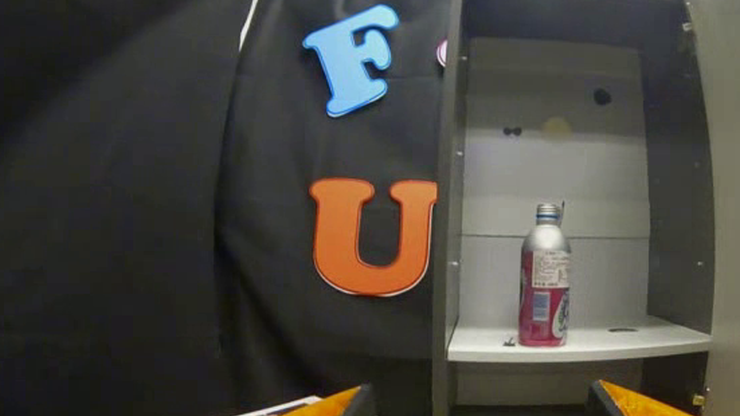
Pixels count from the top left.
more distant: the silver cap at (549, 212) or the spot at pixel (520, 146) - The spot at pixel (520, 146).
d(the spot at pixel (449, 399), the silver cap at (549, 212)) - 29.5 cm.
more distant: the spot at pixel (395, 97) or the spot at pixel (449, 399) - The spot at pixel (395, 97).
